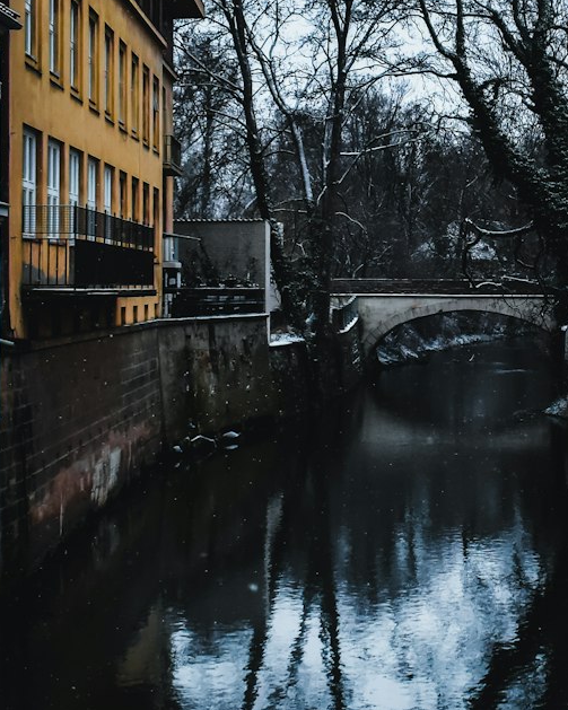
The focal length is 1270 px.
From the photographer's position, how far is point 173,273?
1289 inches

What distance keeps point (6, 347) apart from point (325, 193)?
20643mm

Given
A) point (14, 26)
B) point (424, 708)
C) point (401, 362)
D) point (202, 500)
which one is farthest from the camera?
point (401, 362)

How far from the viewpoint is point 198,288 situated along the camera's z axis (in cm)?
3403

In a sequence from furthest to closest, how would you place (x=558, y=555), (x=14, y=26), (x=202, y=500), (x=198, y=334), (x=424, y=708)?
(x=198, y=334), (x=202, y=500), (x=558, y=555), (x=14, y=26), (x=424, y=708)

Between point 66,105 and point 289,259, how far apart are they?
58.2 feet

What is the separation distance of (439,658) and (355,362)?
32.6 meters

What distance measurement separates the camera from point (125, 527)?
20926mm

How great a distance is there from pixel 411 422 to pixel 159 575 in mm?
19419

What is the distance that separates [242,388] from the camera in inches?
1293

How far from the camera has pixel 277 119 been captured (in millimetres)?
36442

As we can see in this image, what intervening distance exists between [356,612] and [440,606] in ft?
3.59

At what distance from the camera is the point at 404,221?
199 feet

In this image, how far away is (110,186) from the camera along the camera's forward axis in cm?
2412

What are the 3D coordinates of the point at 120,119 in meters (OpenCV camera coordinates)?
(-3.21, -4.64, 25.03)

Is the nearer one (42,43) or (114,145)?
(42,43)

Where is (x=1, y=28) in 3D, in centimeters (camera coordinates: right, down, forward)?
(-348, -403, 1577)

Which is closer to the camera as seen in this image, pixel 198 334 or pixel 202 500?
pixel 202 500

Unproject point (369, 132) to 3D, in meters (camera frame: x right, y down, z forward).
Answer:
(2.90, -7.52, 42.61)

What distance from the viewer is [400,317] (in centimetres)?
4641

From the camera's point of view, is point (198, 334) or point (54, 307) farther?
point (198, 334)

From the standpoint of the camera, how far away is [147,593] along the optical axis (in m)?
16.9

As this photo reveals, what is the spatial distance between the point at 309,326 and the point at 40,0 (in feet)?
66.6
